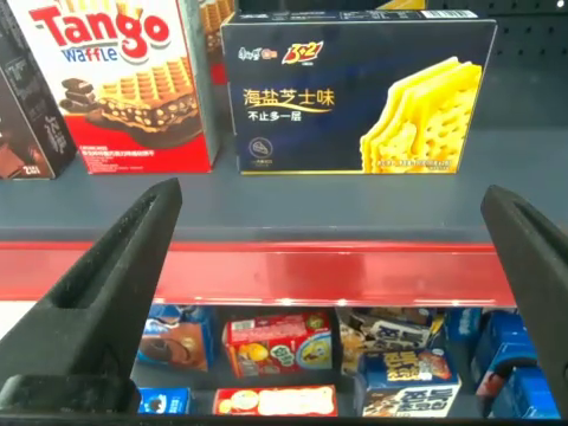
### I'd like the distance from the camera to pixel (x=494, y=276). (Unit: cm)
22.1

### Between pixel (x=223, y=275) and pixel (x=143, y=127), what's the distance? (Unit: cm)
10.3

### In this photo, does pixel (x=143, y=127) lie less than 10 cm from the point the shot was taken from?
nope

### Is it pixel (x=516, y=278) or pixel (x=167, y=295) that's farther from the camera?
pixel (x=167, y=295)

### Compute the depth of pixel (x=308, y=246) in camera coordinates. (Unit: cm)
22.3

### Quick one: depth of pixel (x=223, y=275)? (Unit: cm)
22.9

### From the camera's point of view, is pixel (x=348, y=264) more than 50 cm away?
nope

